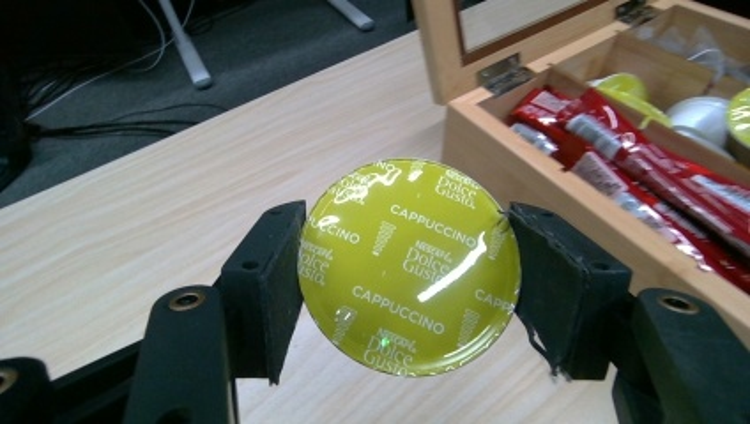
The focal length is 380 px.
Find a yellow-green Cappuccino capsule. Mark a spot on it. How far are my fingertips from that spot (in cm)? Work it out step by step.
Where the fingertips would meet: at (409, 234), depth: about 11.2 cm
Yellow-green Cappuccino capsule: at (407, 265), depth: about 7.7 cm
Ahead = object depth - fingertip depth = 7.7 - 11.2 = -3.5 cm
Right of the fingertips: about -0.4 cm
Down from the fingertips: about 0.4 cm
Total distance = sqrt(ahead^2 + right^2 + down^2) = sqrt((-3.5)^2 + (-0.4)^2 + 0.4^2) = 3.5 cm
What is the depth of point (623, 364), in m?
0.066
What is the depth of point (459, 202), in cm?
8.2
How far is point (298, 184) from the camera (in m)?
0.299
